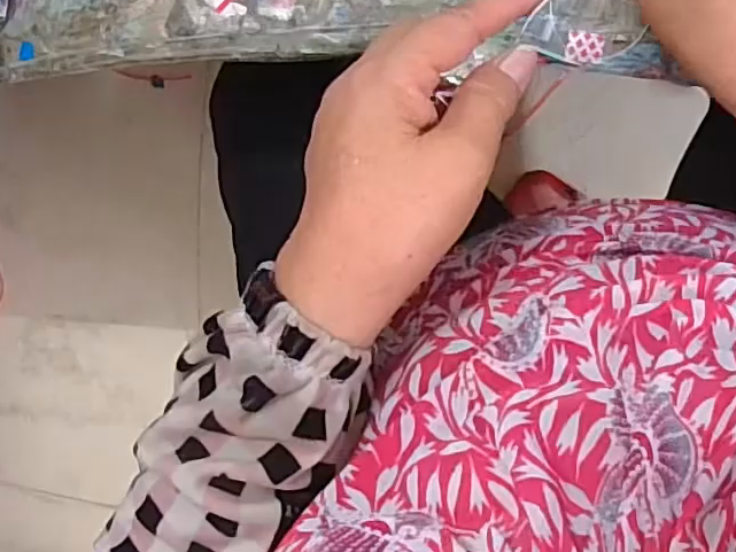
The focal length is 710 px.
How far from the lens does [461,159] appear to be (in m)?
0.233

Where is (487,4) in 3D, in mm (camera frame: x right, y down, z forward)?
(39, -100, 243)

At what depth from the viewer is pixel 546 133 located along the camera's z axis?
93.8 cm

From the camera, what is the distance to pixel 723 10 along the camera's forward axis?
206mm

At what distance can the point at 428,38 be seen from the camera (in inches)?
9.23

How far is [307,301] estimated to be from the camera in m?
0.238

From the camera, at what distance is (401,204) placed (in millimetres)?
227

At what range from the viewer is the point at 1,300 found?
4.204ft

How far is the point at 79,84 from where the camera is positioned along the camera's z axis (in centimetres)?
119.9

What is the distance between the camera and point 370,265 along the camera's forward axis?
9.07 inches
